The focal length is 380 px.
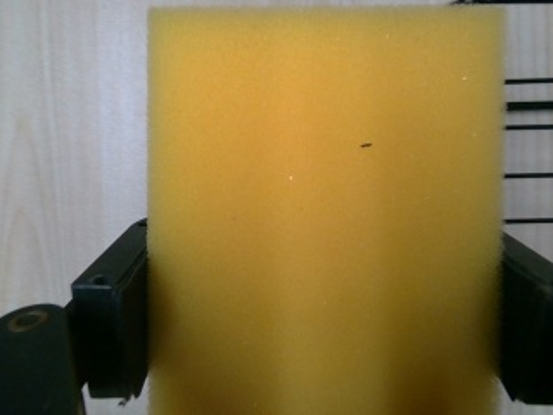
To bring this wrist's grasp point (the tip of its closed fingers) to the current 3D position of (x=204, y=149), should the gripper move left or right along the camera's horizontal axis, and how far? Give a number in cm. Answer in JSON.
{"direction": "left", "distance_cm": 1.9}

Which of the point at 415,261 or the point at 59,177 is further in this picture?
the point at 59,177

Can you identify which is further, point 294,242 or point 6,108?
point 6,108

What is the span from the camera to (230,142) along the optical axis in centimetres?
6.1

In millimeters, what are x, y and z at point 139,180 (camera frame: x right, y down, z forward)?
(-64, -12, 174)

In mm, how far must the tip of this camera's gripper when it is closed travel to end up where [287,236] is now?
50

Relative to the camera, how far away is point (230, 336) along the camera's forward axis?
0.211ft

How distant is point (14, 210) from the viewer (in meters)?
0.17

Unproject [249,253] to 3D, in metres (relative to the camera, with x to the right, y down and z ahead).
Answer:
(-0.005, 0.008, 0.063)

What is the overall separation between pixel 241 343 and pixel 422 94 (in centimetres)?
5.1

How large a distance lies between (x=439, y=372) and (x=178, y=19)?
0.07 m

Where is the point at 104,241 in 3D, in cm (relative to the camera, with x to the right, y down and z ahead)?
(-8.0, 1.6, 17.3)

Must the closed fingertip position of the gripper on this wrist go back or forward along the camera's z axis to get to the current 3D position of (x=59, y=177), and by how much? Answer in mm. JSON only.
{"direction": "forward", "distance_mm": 61}

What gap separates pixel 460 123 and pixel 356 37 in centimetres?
2.2

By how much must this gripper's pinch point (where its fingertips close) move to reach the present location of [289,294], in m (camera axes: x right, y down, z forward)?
(-0.005, 0.008, -0.049)

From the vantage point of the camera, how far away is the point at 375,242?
0.06 meters

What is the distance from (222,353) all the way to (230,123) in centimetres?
3.9

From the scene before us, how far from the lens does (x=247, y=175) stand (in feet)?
0.20

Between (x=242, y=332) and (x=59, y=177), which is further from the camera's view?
(x=59, y=177)

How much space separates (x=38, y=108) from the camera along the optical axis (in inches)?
6.84

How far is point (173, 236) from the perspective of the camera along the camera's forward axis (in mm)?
64

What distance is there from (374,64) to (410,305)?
4.0cm

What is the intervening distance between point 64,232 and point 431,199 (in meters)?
0.17

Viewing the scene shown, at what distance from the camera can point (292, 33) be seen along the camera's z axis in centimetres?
6.1

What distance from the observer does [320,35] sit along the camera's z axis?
6.1 centimetres
